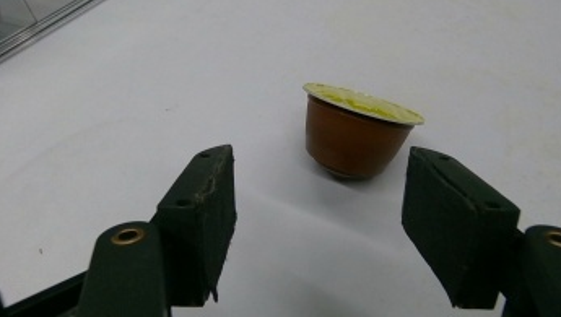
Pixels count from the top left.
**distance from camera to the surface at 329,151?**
Somewhere near 14.9 cm.

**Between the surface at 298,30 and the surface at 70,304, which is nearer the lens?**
The surface at 70,304.

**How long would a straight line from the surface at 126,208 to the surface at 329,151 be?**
Somewhere around 9.7 cm.

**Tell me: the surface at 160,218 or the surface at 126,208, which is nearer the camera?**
Pretty sure it's the surface at 160,218.

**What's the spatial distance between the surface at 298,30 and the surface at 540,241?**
I'd say 22.4 cm.

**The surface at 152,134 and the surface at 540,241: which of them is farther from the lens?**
I think the surface at 152,134.

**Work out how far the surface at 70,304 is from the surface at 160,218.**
Straight line: 2.3 cm.

